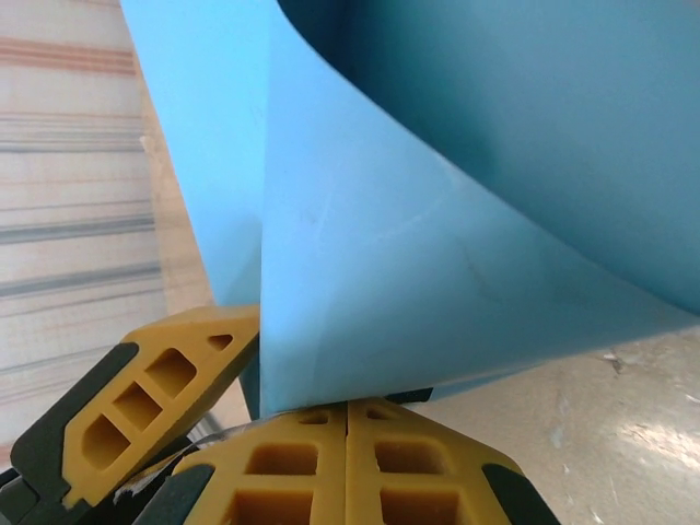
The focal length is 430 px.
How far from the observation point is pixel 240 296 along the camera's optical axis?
0.142m

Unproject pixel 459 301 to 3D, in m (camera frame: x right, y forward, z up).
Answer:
(0.018, 0.069, -0.007)

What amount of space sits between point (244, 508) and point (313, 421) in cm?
2.2

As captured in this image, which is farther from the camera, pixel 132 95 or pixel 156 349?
pixel 132 95

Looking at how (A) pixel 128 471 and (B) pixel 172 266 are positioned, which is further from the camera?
(B) pixel 172 266

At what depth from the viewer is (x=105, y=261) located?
622 millimetres

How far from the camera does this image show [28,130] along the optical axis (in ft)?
1.798

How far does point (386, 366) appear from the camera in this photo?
77mm

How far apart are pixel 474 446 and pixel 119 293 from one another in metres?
0.674

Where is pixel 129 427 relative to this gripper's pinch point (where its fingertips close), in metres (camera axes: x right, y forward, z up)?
(-0.056, 0.014, -0.008)

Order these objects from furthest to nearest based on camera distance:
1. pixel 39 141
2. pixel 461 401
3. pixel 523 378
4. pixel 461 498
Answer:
pixel 39 141
pixel 461 401
pixel 523 378
pixel 461 498

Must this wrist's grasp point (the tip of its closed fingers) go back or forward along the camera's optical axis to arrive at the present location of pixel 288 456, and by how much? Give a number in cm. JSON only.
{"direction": "back", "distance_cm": 2.1}

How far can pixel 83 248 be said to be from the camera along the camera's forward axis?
23.75 inches

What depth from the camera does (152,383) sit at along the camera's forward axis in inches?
4.36

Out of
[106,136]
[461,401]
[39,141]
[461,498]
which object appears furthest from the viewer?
[106,136]

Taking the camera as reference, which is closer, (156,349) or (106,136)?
(156,349)

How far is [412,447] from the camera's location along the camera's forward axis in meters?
0.072

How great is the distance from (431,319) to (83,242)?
2.154ft

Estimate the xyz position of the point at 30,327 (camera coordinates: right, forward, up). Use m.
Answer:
(-0.433, 0.582, -0.092)

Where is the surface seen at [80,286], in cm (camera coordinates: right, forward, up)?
(-38.0, 60.8, -3.7)

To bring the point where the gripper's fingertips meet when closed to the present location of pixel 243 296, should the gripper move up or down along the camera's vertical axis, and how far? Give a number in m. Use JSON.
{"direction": "up", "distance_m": 0.022}

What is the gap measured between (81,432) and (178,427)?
23mm

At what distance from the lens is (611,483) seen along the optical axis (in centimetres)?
12.2

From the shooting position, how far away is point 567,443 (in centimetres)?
13.2

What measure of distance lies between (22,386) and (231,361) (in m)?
0.650

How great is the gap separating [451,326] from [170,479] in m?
0.048

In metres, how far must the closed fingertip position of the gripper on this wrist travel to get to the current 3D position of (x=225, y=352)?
0.040
